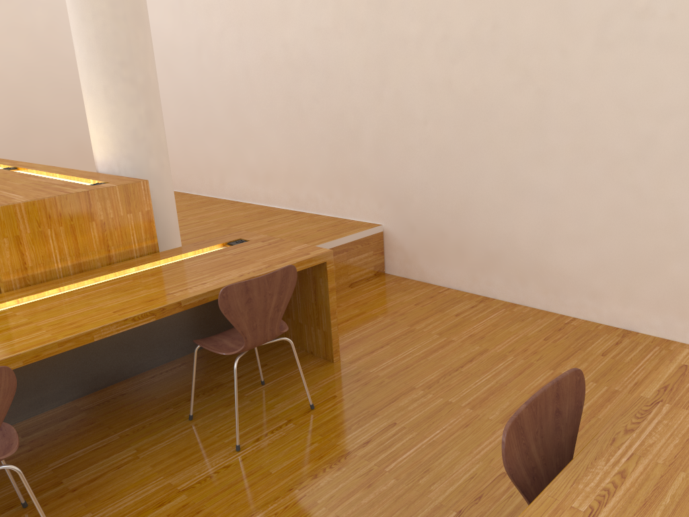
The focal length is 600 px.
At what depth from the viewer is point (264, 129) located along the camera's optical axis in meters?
5.11

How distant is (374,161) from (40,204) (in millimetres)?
2313

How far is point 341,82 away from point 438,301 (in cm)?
175

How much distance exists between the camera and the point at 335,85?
14.4 feet

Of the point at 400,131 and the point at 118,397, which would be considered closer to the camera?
the point at 118,397

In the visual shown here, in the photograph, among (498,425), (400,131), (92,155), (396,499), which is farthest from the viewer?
(92,155)

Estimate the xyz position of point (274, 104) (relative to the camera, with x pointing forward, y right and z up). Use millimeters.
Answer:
(4939, -582, 1273)

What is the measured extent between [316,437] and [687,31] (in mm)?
2485

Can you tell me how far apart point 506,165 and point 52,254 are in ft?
8.27

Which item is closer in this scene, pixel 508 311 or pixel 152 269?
pixel 152 269

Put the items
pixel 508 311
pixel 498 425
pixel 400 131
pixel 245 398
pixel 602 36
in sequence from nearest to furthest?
pixel 498 425 < pixel 245 398 < pixel 602 36 < pixel 508 311 < pixel 400 131

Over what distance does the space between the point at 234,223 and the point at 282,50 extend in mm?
1411

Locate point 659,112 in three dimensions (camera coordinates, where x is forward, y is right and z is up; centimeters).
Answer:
(292, 154, 72)

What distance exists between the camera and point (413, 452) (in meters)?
2.34

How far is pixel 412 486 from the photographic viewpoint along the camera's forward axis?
2147mm

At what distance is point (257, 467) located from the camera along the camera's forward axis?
90.9 inches

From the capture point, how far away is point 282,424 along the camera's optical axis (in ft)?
8.49

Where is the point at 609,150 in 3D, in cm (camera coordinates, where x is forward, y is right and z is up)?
(313, 139, 57)

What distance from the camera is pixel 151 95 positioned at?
3.45 meters

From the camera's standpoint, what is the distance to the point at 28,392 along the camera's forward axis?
274 cm

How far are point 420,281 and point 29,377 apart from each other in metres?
2.54

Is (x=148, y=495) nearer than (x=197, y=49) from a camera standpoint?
Yes

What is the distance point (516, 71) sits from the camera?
3386mm
